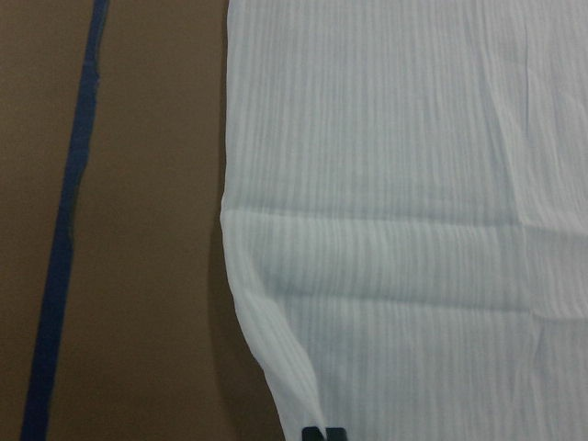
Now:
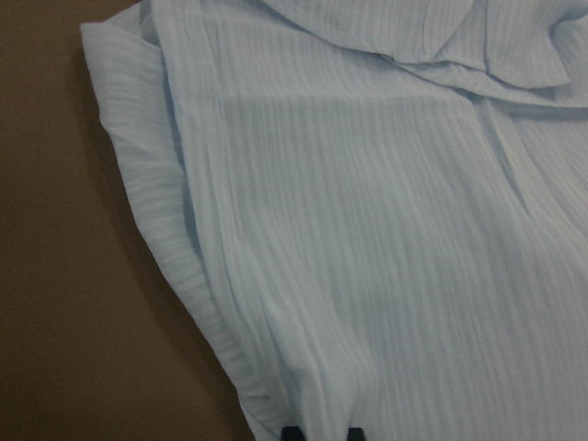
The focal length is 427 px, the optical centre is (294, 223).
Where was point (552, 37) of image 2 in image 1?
out of view
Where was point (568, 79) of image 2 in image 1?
out of view
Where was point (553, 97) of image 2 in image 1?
out of view
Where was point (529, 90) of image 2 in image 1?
out of view
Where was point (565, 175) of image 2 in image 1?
out of view
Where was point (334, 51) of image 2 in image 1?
out of view
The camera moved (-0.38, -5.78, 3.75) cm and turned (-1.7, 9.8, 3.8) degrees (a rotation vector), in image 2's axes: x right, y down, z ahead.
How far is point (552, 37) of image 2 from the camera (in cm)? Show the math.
Same point in image 1: out of view, so can't triangulate
Depth by eye ≈ 26.0 cm
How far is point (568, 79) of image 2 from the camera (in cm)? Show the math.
Same point in image 1: out of view, so can't triangulate
Depth by eye ≈ 25.1 cm
